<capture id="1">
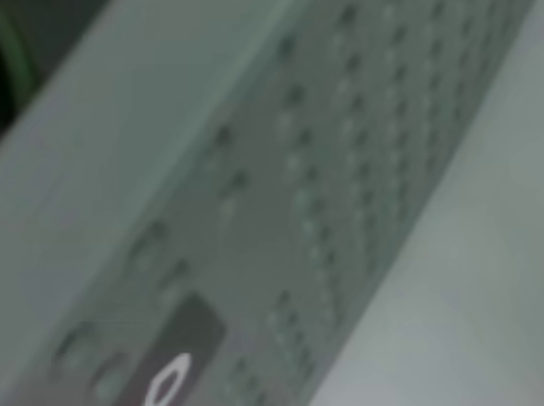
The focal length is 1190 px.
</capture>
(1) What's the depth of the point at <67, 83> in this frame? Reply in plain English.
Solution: From the lens, the point at <67, 83> is about 0.075 m away.
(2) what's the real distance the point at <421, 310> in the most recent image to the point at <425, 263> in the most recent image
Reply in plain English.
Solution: The segment joining the point at <421, 310> in the most recent image and the point at <425, 263> in the most recent image has a length of 0.009 m.
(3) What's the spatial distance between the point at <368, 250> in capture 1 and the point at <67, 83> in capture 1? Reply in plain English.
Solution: The point at <67, 83> in capture 1 lies at a distance from the point at <368, 250> in capture 1 of about 0.112 m.
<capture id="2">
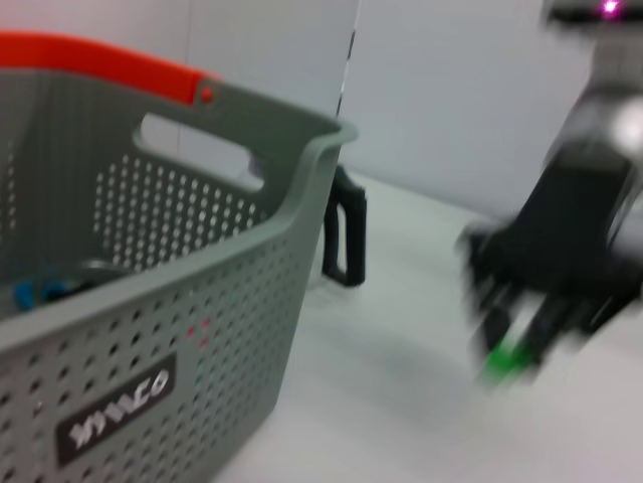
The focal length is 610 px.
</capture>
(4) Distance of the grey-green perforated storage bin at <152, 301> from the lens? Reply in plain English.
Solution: Measured from the camera, the grey-green perforated storage bin at <152, 301> is 0.223 m away.
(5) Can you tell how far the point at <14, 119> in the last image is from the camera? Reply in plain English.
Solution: The camera is separated from the point at <14, 119> in the last image by 0.419 m.
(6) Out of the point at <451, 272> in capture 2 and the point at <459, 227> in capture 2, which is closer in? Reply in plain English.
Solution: Looking at the point at <451, 272> in capture 2 and the point at <459, 227> in capture 2, the camera sits closer to the point at <451, 272> in capture 2.
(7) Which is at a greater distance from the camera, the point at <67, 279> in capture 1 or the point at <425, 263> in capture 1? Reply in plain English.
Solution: Measured from the camera, the farther of the point at <67, 279> in capture 1 and the point at <425, 263> in capture 1 is the point at <425, 263> in capture 1.
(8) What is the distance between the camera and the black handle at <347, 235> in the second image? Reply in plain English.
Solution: The black handle at <347, 235> in the second image lies at roughly 0.523 m from the camera.
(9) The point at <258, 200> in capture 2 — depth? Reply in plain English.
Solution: Along the camera's viewing axis, the point at <258, 200> in capture 2 is 0.396 m out.
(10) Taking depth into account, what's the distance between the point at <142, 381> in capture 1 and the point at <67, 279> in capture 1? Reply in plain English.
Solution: The actual distance between the point at <142, 381> in capture 1 and the point at <67, 279> in capture 1 is close to 0.043 m.
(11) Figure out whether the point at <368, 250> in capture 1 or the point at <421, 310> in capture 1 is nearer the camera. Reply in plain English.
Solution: The nearer to the camera, of the point at <421, 310> in capture 1 and the point at <368, 250> in capture 1, is the point at <368, 250> in capture 1.
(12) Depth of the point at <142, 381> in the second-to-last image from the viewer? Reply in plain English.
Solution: The depth of the point at <142, 381> in the second-to-last image is 0.112 m.
